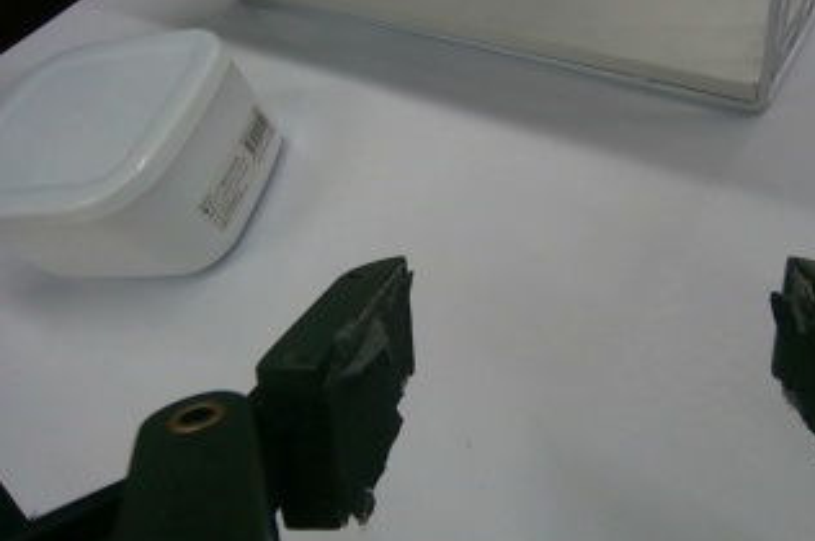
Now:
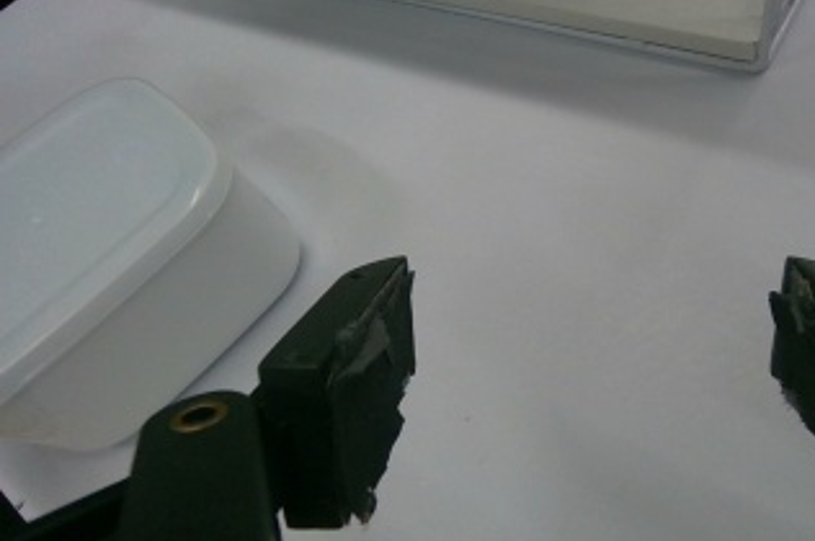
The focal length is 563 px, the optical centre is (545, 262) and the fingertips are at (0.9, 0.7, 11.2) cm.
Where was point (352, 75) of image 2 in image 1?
[367, 104]
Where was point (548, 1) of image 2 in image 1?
[557, 38]
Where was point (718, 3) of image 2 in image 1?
[720, 45]
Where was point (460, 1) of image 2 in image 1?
[474, 35]
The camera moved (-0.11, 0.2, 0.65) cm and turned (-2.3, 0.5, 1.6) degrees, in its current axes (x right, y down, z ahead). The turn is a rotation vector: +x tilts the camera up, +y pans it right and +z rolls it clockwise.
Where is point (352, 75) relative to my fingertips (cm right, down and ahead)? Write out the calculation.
Same point in image 1: (367, 104)
Lens distortion: small
Without the rotation = (367, 104) rotated by (2.3, -0.5, -1.6) degrees = (355, 84)
Parallax in y = 84 - 75 = 9 px, too small to triangulate
Estimated depth: about 30.6 cm
Right of the camera = (x - centre x) * depth / focal length = (352 - 545) * 30.6 / 563 = -10.5 cm
Down from the camera = (y - centre y) * depth / focal length = (75 - 262) * 30.6 / 563 = -10.2 cm
From the fingertips = (right, down, depth) - fingertips = (-10.5, -10.2, 30.6) - (0.9, 0.7, 11.2) = (-11.4, -10.9, 19.4) cm
Would closing now pinch that exact spot? no
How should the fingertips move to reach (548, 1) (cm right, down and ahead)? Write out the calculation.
Same point in image 1: (557, 38)
Lens distortion: small
Without the rotation = (557, 38) rotated by (2.3, -0.5, -1.6) degrees = (546, 11)
Parallax in y = 11 - 1 = 10 px
Pixels from centre = 11 - 262 = -251 px
Depth = (focal length * move down - pixels from centre * move ahead) / parallax = (563 * 0.2 - (-251) * 0.65) / 10 = (112.6 - (-163.15)) / 10 = 275.75 / 10 = 27.6 cm
Right of the camera = (x - centre x) * depth / focal length = (548 - 545) * 27.6 / 563 = 0.1 cm
Down from the camera = (y - centre y) * depth / focal length = (1 - 262) * 27.6 / 563 = -12.8 cm
From the fingertips = (right, down, depth) - fingertips = (0.1, -12.8, 27.6) - (0.9, 0.7, 11.2) = (-0.8, -13.5, 16.4) cm
Would closing now pinch that exact spot? no
